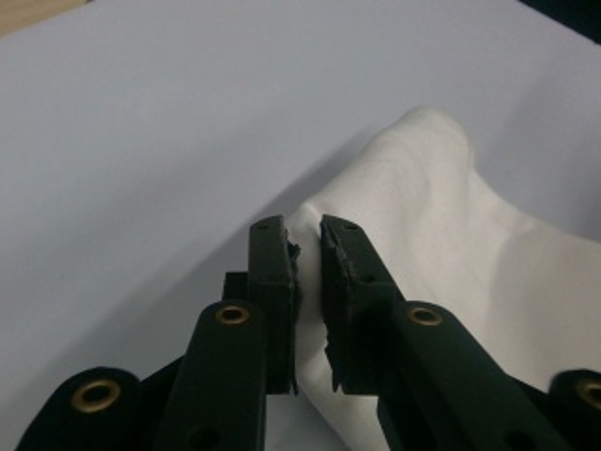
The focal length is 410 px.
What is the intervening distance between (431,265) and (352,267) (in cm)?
7.6

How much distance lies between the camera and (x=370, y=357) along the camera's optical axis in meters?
0.075

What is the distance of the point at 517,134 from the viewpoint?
257mm

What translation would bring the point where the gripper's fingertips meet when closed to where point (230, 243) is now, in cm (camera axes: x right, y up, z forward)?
(-3.0, 0.0, 5.4)

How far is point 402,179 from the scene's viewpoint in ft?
0.438

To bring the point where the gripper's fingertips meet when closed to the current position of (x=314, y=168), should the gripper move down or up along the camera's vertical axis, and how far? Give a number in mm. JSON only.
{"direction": "up", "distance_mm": 36}

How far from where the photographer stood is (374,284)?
0.074 metres

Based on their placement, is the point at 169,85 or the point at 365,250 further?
the point at 169,85

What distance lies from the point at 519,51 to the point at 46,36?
0.315m

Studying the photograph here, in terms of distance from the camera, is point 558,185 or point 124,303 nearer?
point 124,303

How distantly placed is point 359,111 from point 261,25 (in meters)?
0.087

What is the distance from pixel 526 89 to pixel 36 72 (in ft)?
0.980

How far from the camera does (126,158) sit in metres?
0.178

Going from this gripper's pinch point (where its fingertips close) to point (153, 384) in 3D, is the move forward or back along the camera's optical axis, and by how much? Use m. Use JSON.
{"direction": "back", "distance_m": 0.053}

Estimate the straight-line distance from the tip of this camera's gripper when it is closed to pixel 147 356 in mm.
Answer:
69

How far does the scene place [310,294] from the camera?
96mm

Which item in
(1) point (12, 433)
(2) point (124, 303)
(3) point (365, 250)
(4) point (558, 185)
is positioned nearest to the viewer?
(3) point (365, 250)

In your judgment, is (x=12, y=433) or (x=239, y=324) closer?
(x=239, y=324)

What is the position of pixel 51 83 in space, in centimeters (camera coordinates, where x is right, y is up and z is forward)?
(-12.2, 7.0, 19.0)

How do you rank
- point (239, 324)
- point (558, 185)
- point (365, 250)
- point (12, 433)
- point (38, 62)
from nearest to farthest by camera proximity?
point (239, 324)
point (365, 250)
point (12, 433)
point (38, 62)
point (558, 185)

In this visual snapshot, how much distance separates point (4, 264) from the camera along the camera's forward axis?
140 mm

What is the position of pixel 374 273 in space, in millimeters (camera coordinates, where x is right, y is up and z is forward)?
(14, -9, 77)

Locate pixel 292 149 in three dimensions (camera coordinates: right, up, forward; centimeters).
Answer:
(-0.5, 3.8, 20.5)

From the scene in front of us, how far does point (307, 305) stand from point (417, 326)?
1.34 inches

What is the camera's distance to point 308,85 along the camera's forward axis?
235mm

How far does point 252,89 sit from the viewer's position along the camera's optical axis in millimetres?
221

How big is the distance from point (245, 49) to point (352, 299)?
0.206 metres
